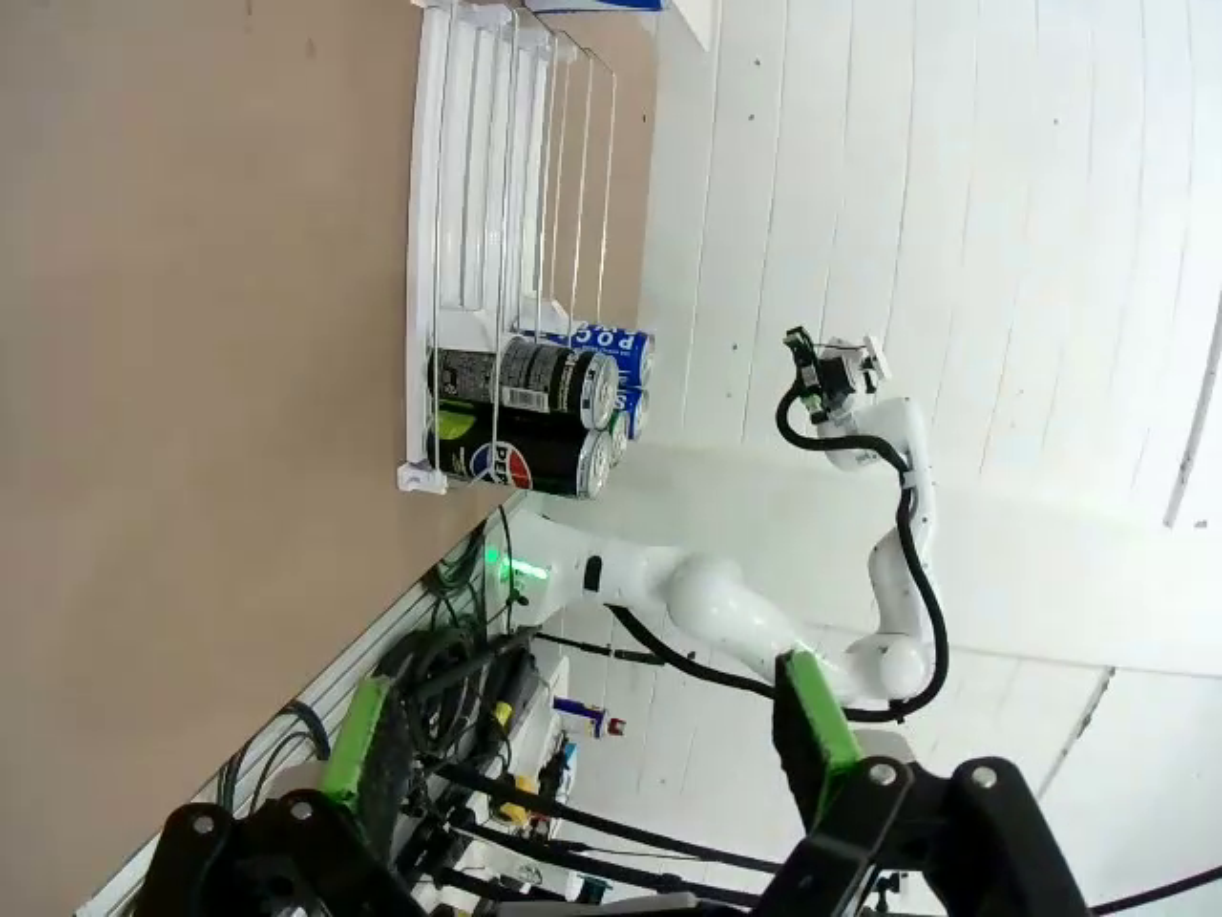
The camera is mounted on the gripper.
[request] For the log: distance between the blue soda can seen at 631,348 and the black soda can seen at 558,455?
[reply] 6.5 inches
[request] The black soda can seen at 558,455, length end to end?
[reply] 5.2 inches
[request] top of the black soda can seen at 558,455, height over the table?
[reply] 5.7 inches
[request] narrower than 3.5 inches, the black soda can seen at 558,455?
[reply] Yep
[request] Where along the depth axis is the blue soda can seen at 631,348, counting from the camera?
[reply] 24.1 inches
